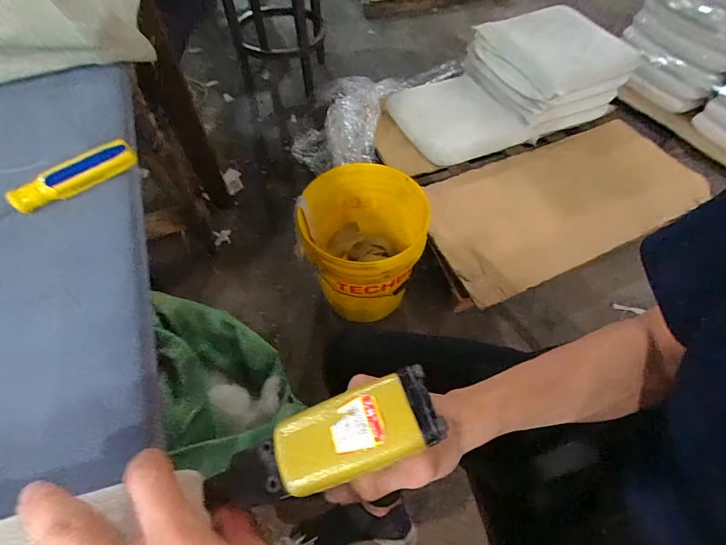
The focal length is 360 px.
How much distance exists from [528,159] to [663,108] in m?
0.710

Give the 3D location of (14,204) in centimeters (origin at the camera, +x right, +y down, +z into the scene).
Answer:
(-31.8, -6.2, 33.3)

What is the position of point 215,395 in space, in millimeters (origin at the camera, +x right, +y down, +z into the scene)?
(-190, 158, 469)

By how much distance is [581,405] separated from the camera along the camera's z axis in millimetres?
325

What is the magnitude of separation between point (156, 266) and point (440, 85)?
131.5cm

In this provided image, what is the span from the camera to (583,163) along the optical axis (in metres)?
1.409

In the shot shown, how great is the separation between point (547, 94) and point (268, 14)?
1.596 m

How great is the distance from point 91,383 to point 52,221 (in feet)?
0.568

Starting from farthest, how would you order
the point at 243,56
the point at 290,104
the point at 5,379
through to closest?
the point at 290,104, the point at 243,56, the point at 5,379

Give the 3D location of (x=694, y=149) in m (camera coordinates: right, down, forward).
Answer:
(1.363, -0.506, 1.496)

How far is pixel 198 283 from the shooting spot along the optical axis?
121.8 centimetres

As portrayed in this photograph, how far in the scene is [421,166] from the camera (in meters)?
1.412

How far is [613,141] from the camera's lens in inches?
58.13

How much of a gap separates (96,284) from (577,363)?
1.413 ft

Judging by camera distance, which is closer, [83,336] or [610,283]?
[83,336]

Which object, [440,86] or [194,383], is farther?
[440,86]

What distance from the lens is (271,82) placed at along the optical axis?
6.109ft

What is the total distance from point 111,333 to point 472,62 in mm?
1836

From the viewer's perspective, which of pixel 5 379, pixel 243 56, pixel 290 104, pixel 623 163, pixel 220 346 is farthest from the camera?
pixel 290 104

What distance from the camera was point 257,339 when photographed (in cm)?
54.8

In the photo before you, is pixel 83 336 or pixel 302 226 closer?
pixel 83 336

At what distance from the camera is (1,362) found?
27.2 cm

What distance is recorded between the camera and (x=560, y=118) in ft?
4.628
